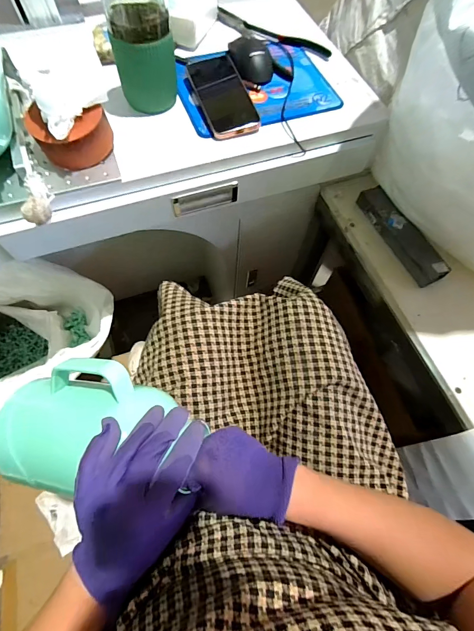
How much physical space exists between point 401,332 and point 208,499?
39.3 cm

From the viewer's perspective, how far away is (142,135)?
0.49 metres

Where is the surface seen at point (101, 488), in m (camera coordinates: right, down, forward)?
(-0.115, 0.147, 0.273)

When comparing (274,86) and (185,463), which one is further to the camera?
(274,86)

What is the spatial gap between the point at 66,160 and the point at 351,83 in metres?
0.49

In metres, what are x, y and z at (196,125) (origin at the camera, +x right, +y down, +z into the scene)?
(-0.063, -0.295, 0.506)

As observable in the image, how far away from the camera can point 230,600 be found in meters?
0.25

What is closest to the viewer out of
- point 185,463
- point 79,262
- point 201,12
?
point 185,463

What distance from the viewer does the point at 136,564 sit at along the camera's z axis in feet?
0.91

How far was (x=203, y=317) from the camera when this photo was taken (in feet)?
1.50

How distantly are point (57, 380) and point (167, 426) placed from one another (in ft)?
0.52

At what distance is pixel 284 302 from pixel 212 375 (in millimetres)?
145

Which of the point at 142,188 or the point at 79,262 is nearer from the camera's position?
the point at 142,188

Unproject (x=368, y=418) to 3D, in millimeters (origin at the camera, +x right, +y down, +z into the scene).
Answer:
(177, 140, 435)

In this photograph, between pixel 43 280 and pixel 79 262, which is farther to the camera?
pixel 79 262

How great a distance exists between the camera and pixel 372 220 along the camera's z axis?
584 millimetres

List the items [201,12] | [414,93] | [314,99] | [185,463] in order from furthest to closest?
[201,12] → [314,99] → [414,93] → [185,463]

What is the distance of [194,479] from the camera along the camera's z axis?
0.32 meters

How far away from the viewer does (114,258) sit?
0.95m

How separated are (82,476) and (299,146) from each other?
52.3 cm

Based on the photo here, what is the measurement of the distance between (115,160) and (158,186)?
0.07 meters

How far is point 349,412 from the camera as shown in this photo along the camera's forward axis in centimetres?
42.4

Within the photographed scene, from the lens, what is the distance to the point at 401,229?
0.56 m
